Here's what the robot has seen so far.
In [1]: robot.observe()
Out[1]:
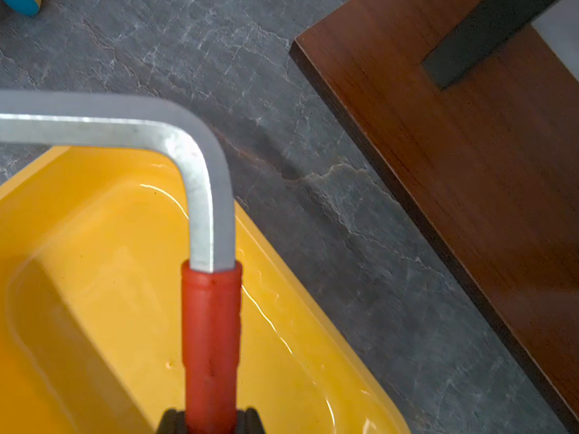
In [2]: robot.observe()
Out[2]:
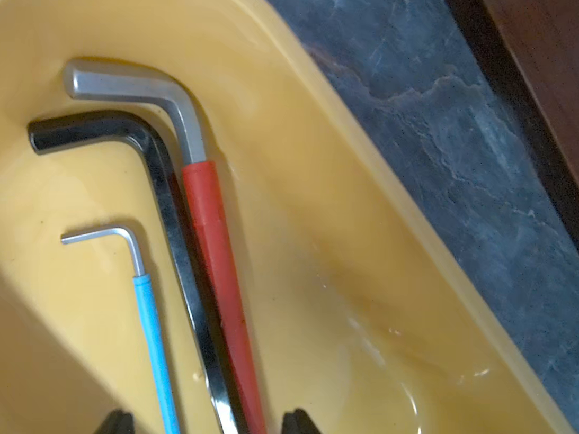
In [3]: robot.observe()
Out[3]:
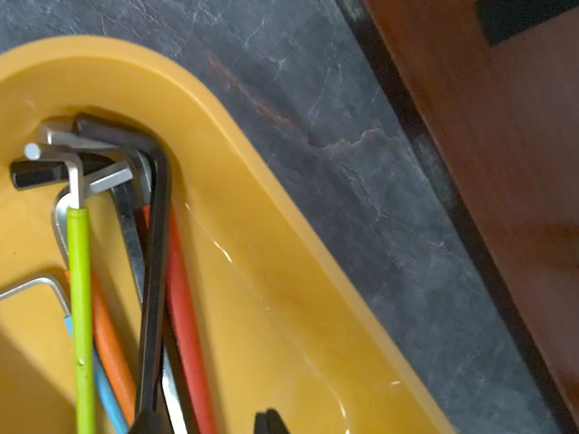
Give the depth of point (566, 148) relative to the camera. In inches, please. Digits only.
10.5
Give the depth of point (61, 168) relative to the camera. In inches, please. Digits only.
4.9
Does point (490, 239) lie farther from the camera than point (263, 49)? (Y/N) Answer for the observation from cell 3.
Y.
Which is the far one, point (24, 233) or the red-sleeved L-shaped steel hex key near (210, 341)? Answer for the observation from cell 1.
point (24, 233)
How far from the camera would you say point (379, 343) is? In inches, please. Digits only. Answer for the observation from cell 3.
5.6
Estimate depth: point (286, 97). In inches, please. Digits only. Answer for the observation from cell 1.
10.5
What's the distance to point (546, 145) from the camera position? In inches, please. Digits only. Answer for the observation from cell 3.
10.2
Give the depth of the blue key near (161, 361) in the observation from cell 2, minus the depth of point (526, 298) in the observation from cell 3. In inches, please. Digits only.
-4.7
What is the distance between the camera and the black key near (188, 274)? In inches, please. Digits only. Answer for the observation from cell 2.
5.2
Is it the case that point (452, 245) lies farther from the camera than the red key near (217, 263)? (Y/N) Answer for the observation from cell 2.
Y.
